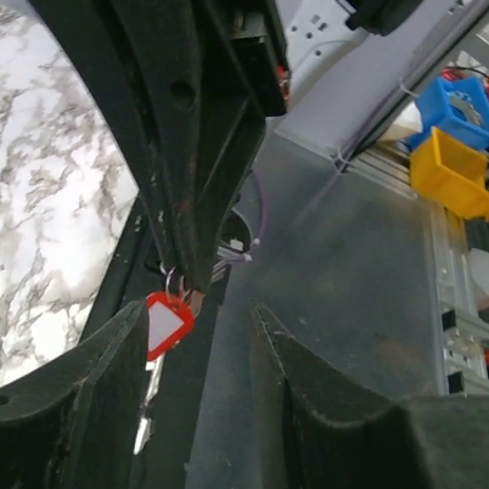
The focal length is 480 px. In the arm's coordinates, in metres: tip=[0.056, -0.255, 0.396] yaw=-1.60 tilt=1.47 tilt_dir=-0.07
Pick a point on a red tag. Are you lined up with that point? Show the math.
Red tag: at (170, 318)
Spot straight below the gripper: (47, 484)
Error right in the image ~ 0.004 m
Error up in the image ~ 0.017 m
Image right, in the arm's axes = (cos(yaw), sin(yaw)) = (cos(-1.60), sin(-1.60)) = (-0.029, -1.000)
Image up, in the arm's axes = (-sin(yaw), cos(yaw)) = (1.000, -0.029)
Move = error right * image right + error up * image up = 0.004 * (-0.029, -1.000) + 0.017 * (1.000, -0.029) = (0.017, -0.004) m
Target = tip + move = (0.056, -0.255) + (0.017, -0.004) = (0.073, -0.259) m
Distance to move = sqrt(0.017**2 + (-0.004)**2) = 0.017 m
Lined up (within 0.02 m)? 0.017 < 0.02, so yes
